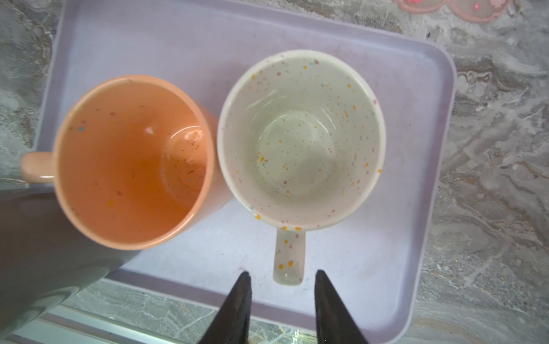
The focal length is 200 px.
camera depth of the lavender tray at column 178, row 38 - 205 millimetres
the speckled mug at column 300, row 141 observed depth - 195 millimetres
lens-to-point at column 473, row 32 distance - 192 millimetres
3D dist the speckled mug at column 300, row 141 to the lavender tray at column 178, row 38 - 157 millimetres
sensor-to-point at column 214, row 63 distance - 203 millimetres
the point at column 500, row 317 depth from viewpoint - 193 millimetres
depth at the point at column 455, row 22 - 193 millimetres
